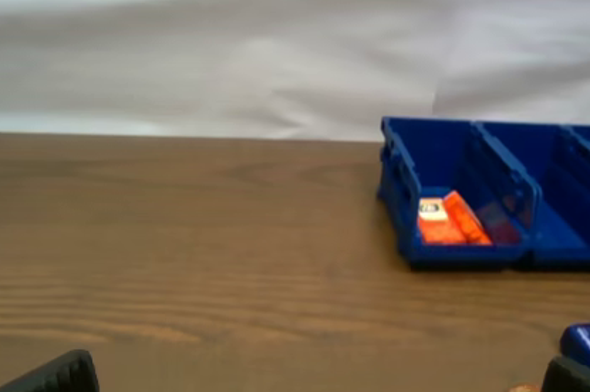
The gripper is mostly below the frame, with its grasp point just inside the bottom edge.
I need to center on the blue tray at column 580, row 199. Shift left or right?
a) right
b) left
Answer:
a
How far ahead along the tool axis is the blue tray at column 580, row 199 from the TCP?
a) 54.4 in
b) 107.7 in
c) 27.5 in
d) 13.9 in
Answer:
d
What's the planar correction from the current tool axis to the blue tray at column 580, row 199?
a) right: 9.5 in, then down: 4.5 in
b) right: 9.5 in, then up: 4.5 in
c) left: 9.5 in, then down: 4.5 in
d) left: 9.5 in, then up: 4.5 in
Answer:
a
